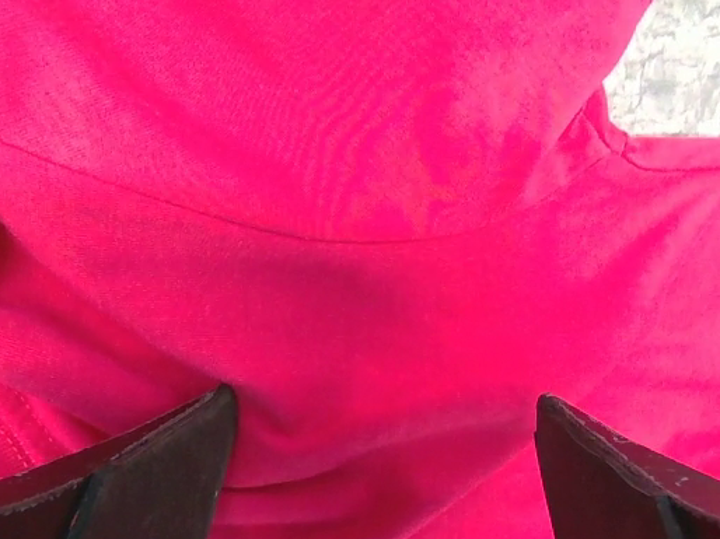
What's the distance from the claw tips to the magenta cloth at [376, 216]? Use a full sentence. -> Distance from the claw tips to the magenta cloth at [376, 216] is estimated at 5.2 cm.
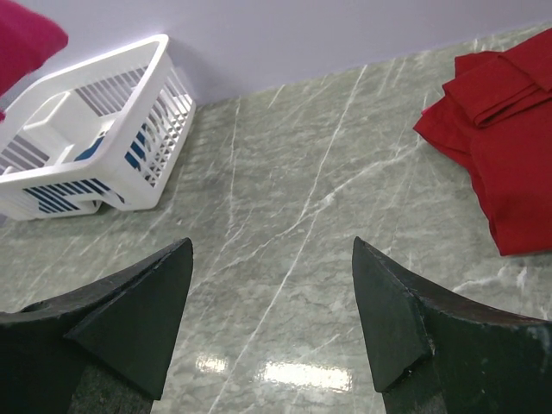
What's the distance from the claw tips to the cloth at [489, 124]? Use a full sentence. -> Distance from the claw tips to the cloth at [489, 124] is estimated at 30.3 cm.
